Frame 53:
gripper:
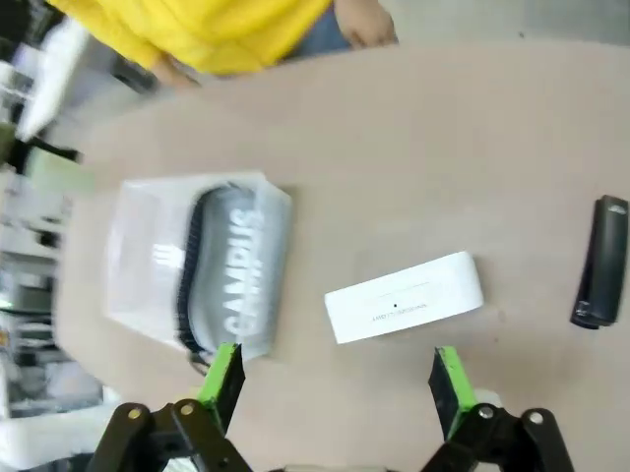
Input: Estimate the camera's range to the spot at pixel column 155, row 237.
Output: The spot at pixel column 155, row 237 sits 57.1 cm from the camera.
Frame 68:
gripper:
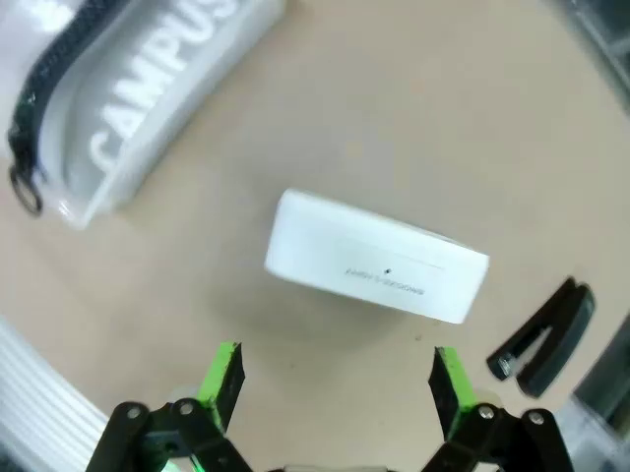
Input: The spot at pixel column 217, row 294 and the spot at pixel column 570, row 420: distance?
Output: Straight-line distance, the spot at pixel column 217, row 294 to the spot at pixel column 570, row 420: 37.5 cm.
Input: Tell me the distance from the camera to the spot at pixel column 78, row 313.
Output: The camera is separated from the spot at pixel column 78, row 313 by 28.6 cm.
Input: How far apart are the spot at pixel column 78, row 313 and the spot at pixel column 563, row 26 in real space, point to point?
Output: A straight line from the spot at pixel column 78, row 313 to the spot at pixel column 563, row 26 would be 52.4 cm long.
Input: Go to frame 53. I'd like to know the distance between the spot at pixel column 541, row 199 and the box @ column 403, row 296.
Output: The direct distance between the spot at pixel column 541, row 199 and the box @ column 403, row 296 works out to 16.1 cm.
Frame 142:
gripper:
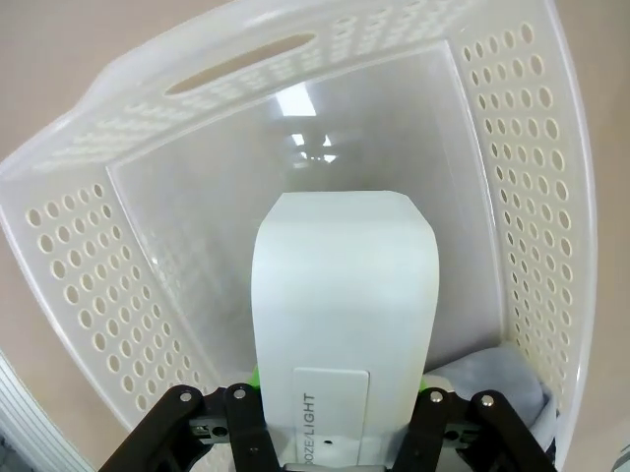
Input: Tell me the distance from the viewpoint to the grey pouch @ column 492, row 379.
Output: The depth at the grey pouch @ column 492, row 379 is 15.8 cm.
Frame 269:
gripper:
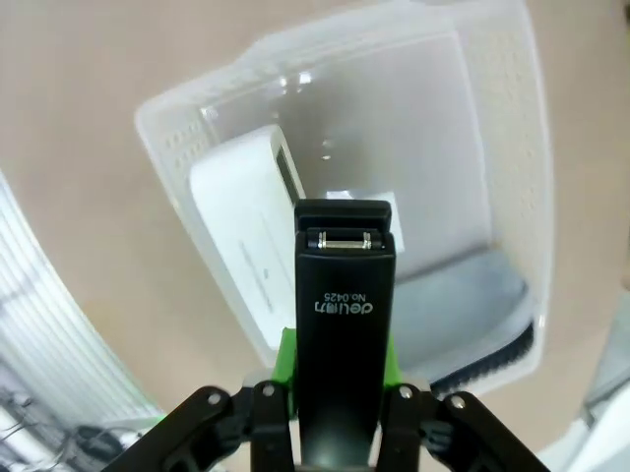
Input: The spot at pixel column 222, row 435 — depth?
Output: The spot at pixel column 222, row 435 is at a depth of 9.2 cm.
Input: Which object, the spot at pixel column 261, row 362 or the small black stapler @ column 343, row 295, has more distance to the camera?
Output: Of the spot at pixel column 261, row 362 and the small black stapler @ column 343, row 295, the one sitting further away is the spot at pixel column 261, row 362.
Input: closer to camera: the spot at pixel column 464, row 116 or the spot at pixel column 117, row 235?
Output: Between the spot at pixel column 464, row 116 and the spot at pixel column 117, row 235, the one closer to the camera is the spot at pixel column 464, row 116.
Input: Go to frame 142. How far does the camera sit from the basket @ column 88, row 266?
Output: The z-distance from the camera to the basket @ column 88, row 266 is 14.4 cm.
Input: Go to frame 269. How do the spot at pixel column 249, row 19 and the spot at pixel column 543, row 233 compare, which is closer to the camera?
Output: The nearer to the camera, of the spot at pixel column 249, row 19 and the spot at pixel column 543, row 233, is the spot at pixel column 249, row 19.
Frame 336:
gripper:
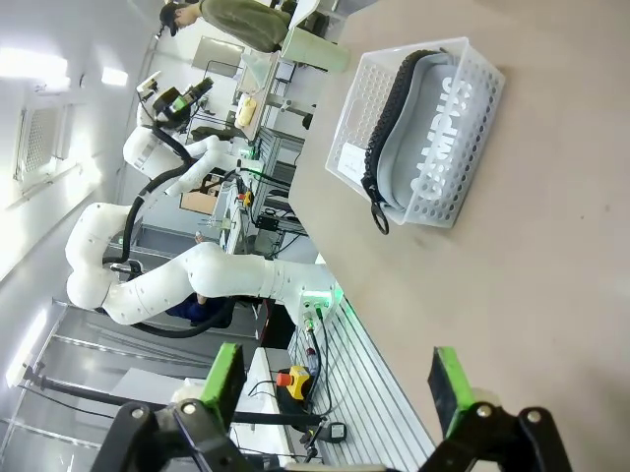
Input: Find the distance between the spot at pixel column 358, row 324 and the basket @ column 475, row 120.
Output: The real-world distance between the spot at pixel column 358, row 324 and the basket @ column 475, row 120 is approximately 58.8 cm.
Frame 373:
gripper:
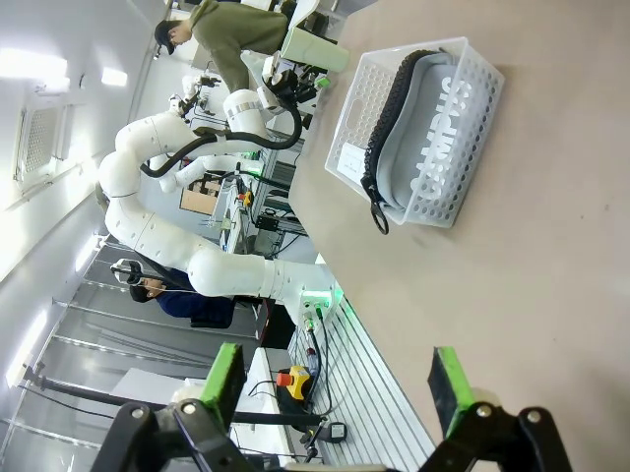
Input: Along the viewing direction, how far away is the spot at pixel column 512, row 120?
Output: From the lens, the spot at pixel column 512, row 120 is about 33.0 cm away.
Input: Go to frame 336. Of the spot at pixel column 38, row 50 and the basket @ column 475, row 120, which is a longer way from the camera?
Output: Looking at the spot at pixel column 38, row 50 and the basket @ column 475, row 120, the one further back is the spot at pixel column 38, row 50.
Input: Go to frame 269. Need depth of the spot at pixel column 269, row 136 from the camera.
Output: The spot at pixel column 269, row 136 appears at a camera distance of 17.7 cm.
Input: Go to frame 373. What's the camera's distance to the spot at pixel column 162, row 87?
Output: The spot at pixel column 162, row 87 appears at a camera distance of 465.3 cm.
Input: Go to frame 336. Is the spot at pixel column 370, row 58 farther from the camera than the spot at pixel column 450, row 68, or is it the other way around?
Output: Measured from the camera, the farther of the spot at pixel column 370, row 58 and the spot at pixel column 450, row 68 is the spot at pixel column 370, row 58.
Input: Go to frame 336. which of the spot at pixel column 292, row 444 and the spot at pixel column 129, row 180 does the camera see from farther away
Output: Given the spot at pixel column 292, row 444 and the spot at pixel column 129, row 180, the farther one from the lens is the spot at pixel column 129, row 180.
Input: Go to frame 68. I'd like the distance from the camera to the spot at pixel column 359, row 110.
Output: The distance from the camera to the spot at pixel column 359, row 110 is 24.6 cm.
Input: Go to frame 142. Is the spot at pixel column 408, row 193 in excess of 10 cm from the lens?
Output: yes
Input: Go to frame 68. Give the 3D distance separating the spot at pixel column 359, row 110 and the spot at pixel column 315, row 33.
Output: The distance from the spot at pixel column 359, row 110 to the spot at pixel column 315, row 33 is 7.2 cm.
